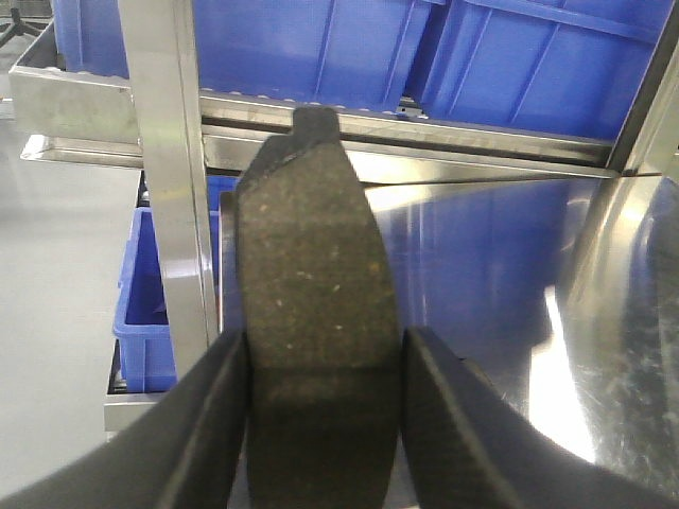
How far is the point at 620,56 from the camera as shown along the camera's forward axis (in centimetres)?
71.0

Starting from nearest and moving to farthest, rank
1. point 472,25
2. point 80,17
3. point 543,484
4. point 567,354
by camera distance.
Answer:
point 543,484 → point 567,354 → point 80,17 → point 472,25

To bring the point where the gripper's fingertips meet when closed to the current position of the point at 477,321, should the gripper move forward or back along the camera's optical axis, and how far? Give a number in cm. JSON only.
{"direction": "forward", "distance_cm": 33.7}

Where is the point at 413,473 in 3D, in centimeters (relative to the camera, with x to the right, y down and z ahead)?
(1.8, 4.9, 10.7)

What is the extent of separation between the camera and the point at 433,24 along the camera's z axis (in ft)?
2.287

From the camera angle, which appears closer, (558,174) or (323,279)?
(323,279)

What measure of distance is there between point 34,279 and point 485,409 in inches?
72.22

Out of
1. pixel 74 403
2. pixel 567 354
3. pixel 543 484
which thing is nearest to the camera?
pixel 543 484

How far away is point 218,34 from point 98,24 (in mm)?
135

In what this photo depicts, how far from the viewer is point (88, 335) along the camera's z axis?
1.486 meters

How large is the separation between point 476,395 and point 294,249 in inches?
1.78

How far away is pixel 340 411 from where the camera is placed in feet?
0.374

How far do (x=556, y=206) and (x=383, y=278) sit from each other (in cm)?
58.8

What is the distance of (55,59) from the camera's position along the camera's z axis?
0.643 meters

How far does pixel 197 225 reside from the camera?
24.44 inches

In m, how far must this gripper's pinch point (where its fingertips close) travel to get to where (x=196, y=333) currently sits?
0.633

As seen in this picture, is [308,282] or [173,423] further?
[308,282]

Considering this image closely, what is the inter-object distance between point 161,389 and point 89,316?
76.8 cm

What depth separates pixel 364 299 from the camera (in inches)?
4.47

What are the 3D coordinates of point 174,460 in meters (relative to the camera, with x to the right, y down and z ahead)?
(-0.019, 0.029, 0.068)

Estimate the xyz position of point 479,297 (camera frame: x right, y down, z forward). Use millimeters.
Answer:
(142, 61, 486)

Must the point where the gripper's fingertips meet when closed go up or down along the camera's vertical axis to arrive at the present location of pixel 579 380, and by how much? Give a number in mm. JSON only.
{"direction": "down", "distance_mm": 86}

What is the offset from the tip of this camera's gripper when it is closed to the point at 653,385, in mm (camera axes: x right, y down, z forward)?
(256, 90, 291)

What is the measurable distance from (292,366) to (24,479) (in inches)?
52.13

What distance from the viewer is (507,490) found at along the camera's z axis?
63mm

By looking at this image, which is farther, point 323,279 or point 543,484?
point 323,279

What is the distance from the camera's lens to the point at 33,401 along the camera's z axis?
130.7 cm
